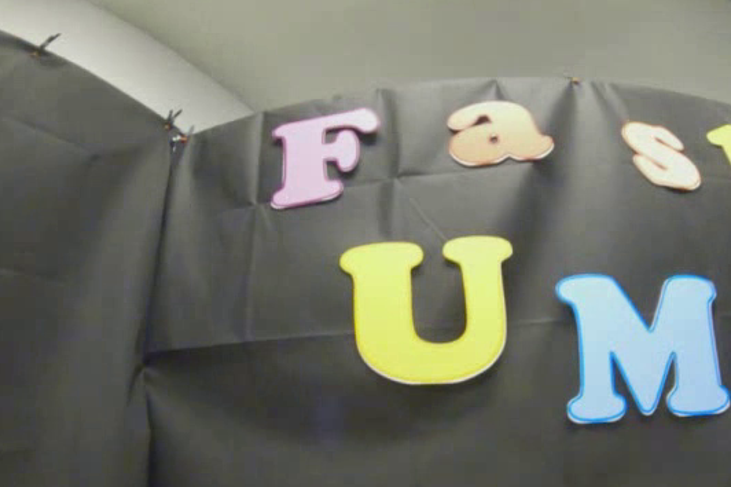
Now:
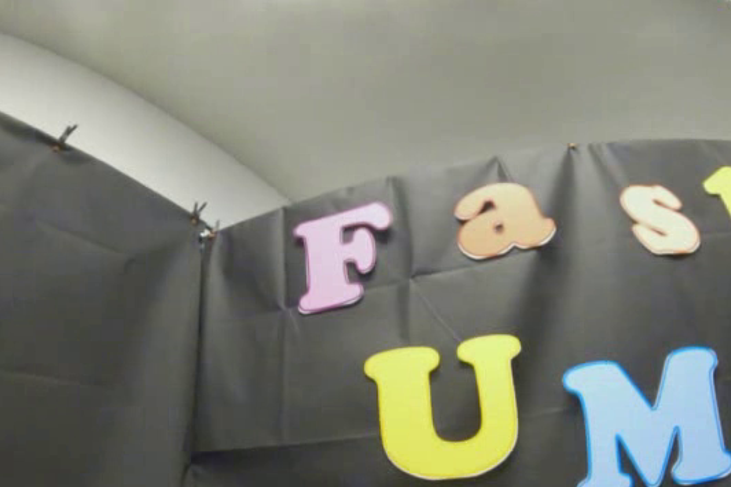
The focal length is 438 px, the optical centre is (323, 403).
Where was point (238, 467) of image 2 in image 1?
[194, 371]
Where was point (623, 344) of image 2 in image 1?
[619, 263]
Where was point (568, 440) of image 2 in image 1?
[559, 353]
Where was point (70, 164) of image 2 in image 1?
[46, 67]
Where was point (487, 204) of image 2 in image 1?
[482, 118]
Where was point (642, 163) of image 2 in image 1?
[645, 104]
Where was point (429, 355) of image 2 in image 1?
[412, 251]
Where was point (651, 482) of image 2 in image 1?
[646, 407]
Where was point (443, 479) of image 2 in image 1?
[421, 384]
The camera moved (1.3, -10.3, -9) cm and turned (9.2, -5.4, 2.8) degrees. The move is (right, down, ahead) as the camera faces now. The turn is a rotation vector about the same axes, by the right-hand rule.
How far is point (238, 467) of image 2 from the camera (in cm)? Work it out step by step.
Match in image 1: (194, 371)
Lens distortion: too large to triangulate
Depth: about 118.6 cm
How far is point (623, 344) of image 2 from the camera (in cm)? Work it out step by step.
Match in image 1: (619, 263)
Lens distortion: too large to triangulate
Depth: about 79.3 cm
